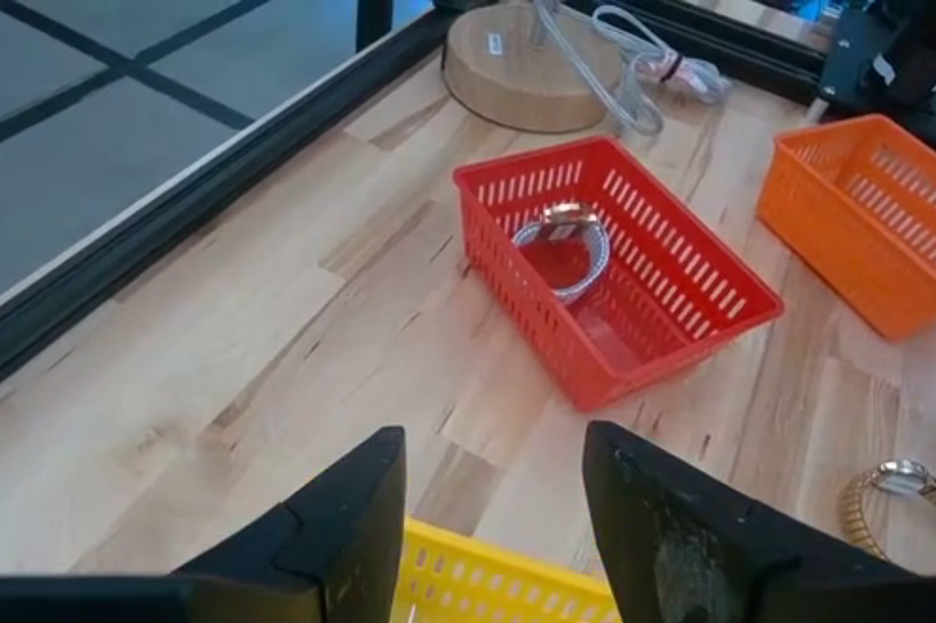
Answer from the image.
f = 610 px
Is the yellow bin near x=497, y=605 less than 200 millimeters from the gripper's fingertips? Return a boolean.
True
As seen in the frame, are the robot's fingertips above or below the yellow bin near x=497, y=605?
Above
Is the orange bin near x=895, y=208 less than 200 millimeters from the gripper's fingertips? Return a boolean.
False
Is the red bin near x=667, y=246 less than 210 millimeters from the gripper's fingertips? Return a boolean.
False
